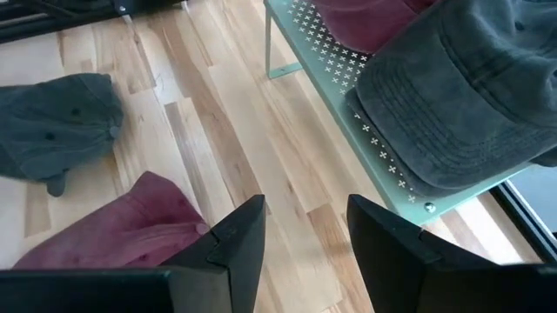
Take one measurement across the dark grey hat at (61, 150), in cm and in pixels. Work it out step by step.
True size ≈ 16.2 cm
Edges: (61, 78), (61, 194)
Size in pixels = 194 − 78 = 116 px
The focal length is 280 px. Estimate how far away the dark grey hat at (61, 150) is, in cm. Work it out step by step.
Distance from the camera = focal length × true size / size in pixels = 280 × 16.2 / 116 = 39.1 cm
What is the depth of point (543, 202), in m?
0.42
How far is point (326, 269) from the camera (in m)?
0.37
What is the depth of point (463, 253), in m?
0.06
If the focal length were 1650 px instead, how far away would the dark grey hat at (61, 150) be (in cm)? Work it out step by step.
Distance from the camera = focal length × true size / size in pixels = 1650 × 16.2 / 116 = 230.4 cm
